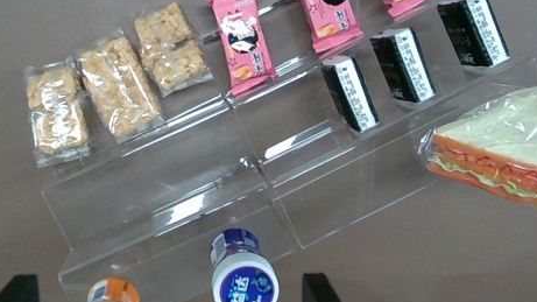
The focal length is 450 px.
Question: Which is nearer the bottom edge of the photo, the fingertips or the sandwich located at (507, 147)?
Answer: The fingertips.

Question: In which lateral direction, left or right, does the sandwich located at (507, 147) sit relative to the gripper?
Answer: Right.

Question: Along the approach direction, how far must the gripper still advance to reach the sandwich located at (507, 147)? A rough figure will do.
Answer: 22 centimetres.

